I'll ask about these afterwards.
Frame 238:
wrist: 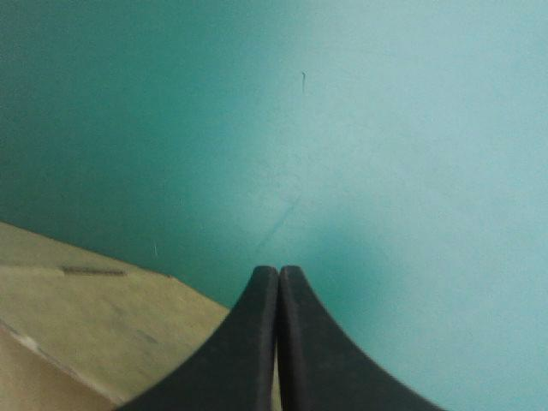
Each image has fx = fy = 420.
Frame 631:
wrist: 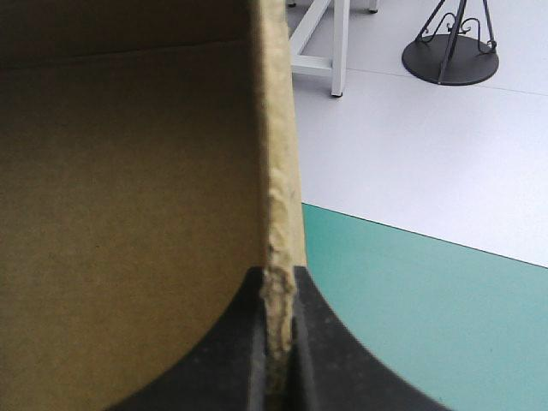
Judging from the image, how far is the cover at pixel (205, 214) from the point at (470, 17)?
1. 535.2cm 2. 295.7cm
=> 2
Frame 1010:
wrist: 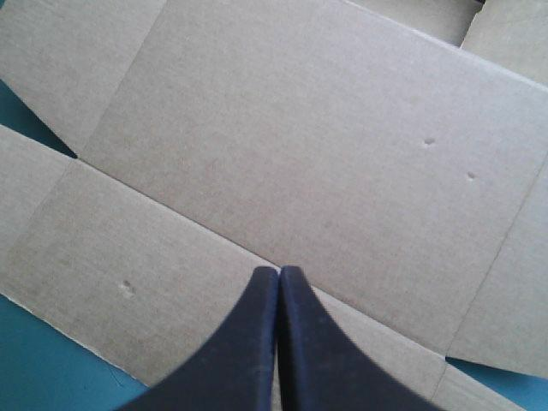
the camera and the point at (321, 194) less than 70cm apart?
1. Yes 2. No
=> 1
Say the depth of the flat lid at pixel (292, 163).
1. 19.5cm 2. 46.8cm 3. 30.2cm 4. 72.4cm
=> 3
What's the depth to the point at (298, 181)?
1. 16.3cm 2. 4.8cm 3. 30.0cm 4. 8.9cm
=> 3
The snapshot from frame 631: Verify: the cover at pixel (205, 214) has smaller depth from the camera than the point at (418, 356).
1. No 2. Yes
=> 2
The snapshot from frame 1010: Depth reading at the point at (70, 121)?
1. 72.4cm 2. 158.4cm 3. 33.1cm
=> 3
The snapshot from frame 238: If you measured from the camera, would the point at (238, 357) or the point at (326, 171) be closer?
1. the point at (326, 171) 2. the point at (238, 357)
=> 2
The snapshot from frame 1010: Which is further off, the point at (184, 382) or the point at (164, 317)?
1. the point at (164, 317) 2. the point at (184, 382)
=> 1
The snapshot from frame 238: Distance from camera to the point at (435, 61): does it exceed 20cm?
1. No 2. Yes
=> 2
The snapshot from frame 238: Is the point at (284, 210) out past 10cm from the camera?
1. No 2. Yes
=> 2
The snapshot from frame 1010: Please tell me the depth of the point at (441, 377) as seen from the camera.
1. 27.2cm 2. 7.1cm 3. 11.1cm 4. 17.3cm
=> 1
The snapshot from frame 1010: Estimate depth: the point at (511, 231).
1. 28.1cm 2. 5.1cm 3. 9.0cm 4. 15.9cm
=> 1
